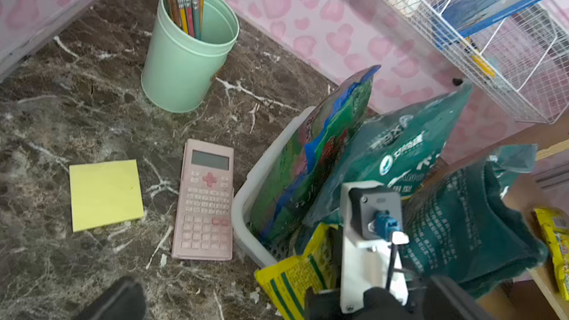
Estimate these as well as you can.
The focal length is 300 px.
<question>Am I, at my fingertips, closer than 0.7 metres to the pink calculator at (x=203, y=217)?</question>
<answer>yes</answer>
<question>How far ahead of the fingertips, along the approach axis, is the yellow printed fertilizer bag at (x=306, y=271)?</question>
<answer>I'd say 0.134 metres.</answer>
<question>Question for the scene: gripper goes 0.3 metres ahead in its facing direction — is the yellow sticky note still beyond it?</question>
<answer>no</answer>
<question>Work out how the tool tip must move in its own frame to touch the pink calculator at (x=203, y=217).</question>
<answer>Shift 0.112 metres left, 0.208 metres down and 0.252 metres forward.</answer>
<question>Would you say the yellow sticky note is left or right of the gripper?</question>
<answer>left</answer>
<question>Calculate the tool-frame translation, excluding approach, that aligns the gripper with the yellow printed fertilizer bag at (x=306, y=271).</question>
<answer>Go 0.022 metres right and 0.161 metres down.</answer>
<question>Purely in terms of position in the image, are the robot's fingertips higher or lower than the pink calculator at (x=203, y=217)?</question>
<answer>In the image, the robot's fingertips appear lower than the pink calculator at (x=203, y=217).</answer>
